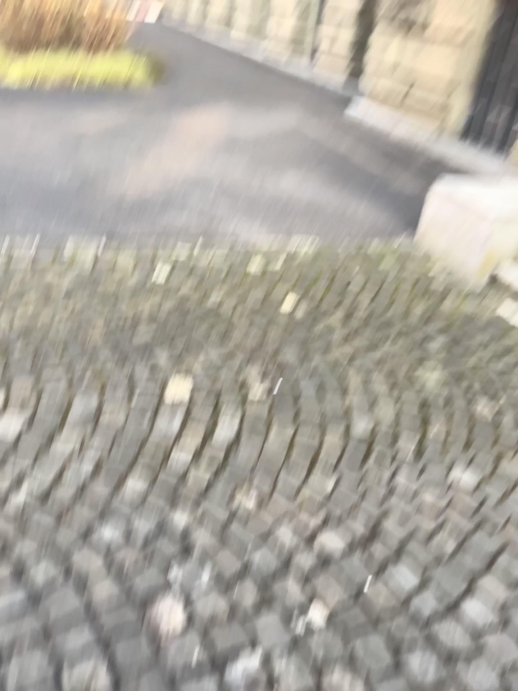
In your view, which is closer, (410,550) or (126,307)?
(410,550)

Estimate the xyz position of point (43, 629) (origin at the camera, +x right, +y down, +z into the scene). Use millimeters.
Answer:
(-495, 670, 1319)

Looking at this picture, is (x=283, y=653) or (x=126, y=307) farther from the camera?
(x=126, y=307)

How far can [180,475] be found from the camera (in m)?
1.75

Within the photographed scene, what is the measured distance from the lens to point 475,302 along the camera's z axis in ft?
9.10

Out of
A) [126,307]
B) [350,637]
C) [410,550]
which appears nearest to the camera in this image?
[350,637]

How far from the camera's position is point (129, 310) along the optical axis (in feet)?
8.40

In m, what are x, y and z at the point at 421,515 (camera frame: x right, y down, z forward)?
(0.49, 0.54, 1.74)

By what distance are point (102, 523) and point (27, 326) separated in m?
1.09

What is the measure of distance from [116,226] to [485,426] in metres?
3.09

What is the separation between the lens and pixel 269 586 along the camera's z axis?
1479mm

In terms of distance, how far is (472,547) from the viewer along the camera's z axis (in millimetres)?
1623

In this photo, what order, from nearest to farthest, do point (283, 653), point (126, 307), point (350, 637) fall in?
point (283, 653) < point (350, 637) < point (126, 307)

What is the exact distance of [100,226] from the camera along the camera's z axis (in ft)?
13.5

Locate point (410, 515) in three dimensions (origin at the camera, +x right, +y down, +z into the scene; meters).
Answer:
(0.46, 0.54, 1.74)

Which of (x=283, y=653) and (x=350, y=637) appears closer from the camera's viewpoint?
(x=283, y=653)

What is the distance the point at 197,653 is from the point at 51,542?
484mm

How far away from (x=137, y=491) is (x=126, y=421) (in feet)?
0.97

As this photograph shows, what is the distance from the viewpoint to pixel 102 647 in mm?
1277

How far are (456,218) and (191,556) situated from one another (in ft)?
8.33

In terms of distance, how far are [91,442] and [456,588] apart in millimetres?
1157

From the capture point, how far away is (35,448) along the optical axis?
1.76 m

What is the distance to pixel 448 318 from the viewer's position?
275 centimetres
